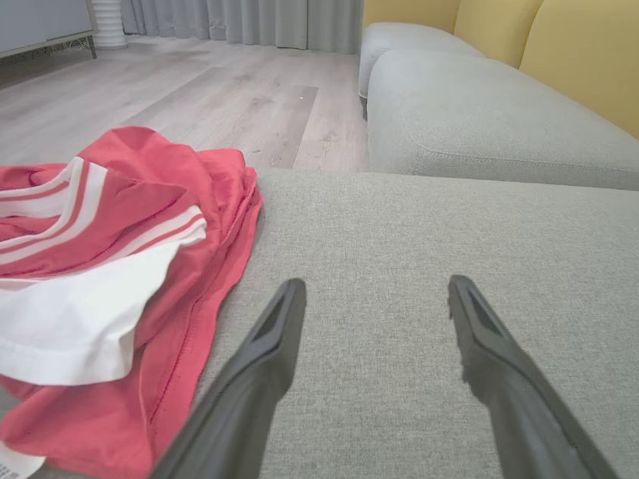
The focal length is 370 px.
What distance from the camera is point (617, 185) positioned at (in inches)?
23.74

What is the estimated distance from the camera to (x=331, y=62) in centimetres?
309.8

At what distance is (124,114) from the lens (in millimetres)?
1737

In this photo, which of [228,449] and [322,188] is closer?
[228,449]

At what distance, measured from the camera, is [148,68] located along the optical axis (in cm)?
248.3

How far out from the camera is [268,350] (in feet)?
0.263

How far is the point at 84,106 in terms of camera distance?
180.3 centimetres

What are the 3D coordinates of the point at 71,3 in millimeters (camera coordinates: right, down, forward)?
(-1459, -1401, 2389)

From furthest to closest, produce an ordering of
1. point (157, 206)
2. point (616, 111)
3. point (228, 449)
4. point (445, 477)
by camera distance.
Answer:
1. point (616, 111)
2. point (157, 206)
3. point (445, 477)
4. point (228, 449)

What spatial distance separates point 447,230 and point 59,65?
291.2 centimetres

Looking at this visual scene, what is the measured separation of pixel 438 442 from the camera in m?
0.172

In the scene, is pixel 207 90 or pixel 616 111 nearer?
pixel 616 111

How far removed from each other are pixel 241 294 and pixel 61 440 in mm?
119

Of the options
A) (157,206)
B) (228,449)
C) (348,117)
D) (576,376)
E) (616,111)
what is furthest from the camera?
(348,117)

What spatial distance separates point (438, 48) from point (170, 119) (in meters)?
1.195

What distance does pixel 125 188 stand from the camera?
0.246 metres

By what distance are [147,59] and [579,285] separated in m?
3.115

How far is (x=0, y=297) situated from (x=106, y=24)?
334.8 centimetres

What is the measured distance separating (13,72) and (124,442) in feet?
9.316

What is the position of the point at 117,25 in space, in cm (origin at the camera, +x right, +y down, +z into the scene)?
(-145.8, -155.4, 291.7)

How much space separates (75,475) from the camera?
0.172 m

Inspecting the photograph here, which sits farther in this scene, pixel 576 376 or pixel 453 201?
pixel 453 201

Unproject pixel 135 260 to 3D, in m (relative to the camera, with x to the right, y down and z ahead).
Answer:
(-0.105, 0.013, 0.227)
